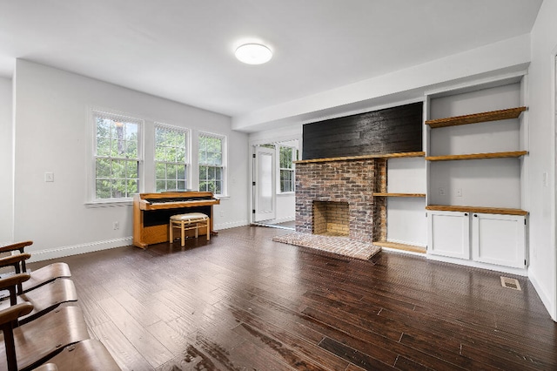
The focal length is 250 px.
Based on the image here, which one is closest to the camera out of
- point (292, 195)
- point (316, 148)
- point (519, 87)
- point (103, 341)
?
point (103, 341)

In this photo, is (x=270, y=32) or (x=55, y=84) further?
(x=55, y=84)

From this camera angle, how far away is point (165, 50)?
3.27 meters

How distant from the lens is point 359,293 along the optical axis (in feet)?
8.30

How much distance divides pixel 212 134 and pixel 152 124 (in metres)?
1.42

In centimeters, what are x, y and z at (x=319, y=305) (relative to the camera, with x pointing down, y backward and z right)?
(112, -229, 39)

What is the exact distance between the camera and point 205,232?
5434mm

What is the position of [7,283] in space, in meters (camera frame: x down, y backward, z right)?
(0.46, -1.17, -1.29)

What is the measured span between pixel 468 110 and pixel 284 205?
520 cm

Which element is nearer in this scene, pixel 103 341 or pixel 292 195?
pixel 103 341

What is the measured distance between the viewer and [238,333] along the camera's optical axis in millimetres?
1861

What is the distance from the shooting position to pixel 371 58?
3.45 meters

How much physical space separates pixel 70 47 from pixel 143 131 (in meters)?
1.77

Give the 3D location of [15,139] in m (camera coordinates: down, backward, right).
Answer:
(-0.65, -3.48, -3.73)

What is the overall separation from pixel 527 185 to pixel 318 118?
344 cm

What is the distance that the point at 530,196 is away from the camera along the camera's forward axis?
291 centimetres

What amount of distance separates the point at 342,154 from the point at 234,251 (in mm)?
2710

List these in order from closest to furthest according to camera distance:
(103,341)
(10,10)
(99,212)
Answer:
(103,341) → (10,10) → (99,212)

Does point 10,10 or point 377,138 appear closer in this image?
point 10,10

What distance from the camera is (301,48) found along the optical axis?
3.19m

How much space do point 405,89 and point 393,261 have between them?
258 centimetres

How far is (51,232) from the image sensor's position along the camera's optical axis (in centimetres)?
376

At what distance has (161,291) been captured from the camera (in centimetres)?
260
